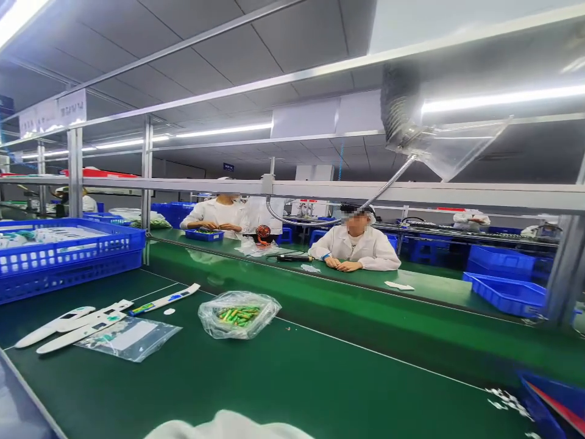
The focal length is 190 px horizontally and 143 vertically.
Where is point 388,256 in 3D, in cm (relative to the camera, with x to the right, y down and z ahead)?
(53.4, 27.0, 106.0)

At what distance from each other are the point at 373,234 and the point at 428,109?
31.86 inches

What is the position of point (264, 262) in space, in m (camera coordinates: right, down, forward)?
(-0.150, 0.302, 1.007)

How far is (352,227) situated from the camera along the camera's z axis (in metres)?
1.153

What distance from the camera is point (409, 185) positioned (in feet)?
1.338

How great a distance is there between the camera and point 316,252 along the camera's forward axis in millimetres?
1126

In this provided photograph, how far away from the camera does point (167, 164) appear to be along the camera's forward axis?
20.666ft

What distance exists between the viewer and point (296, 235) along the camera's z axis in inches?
210.25

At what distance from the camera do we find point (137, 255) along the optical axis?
0.765 m

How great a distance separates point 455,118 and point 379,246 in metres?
0.814

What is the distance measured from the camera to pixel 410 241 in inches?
147.92

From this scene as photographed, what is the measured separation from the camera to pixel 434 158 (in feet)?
1.368

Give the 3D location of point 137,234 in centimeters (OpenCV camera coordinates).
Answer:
(-63.0, 7.9, 75.6)

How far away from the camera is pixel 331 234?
4.138 feet

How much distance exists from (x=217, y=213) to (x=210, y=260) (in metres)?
0.630
